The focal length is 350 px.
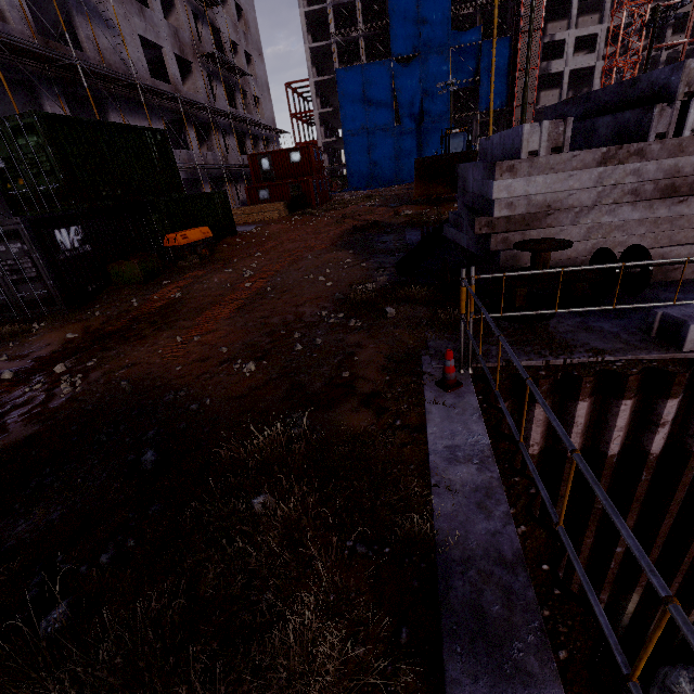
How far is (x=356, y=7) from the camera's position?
49.8 metres

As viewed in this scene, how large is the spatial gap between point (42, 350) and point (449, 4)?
61868 millimetres

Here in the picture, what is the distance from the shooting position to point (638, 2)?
36.9m

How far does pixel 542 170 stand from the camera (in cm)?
600

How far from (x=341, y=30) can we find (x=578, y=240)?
64980 millimetres

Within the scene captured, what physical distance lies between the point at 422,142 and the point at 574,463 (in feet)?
200

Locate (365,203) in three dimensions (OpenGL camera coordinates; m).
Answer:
(1.66, 12.60, -30.42)

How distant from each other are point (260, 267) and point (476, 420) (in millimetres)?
9849

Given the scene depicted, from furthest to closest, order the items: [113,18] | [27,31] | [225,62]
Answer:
[225,62], [113,18], [27,31]

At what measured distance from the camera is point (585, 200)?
20.0 feet

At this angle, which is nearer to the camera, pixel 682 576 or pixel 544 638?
pixel 544 638

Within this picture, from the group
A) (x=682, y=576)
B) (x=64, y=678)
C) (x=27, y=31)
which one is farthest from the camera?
(x=27, y=31)

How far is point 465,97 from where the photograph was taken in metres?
54.3

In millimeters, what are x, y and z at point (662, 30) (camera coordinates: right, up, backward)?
(44001, 44152, -48469)

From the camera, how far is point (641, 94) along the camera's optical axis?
5.95m

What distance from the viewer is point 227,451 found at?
3475mm

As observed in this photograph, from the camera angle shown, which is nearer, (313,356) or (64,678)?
(64,678)

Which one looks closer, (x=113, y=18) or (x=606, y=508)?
(x=606, y=508)

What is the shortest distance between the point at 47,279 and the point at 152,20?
946 inches

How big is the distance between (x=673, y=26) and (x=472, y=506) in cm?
7816

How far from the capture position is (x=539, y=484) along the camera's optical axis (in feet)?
6.68

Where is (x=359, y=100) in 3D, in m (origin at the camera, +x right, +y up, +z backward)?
(1.84, 36.37, -51.16)

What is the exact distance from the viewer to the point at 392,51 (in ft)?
158
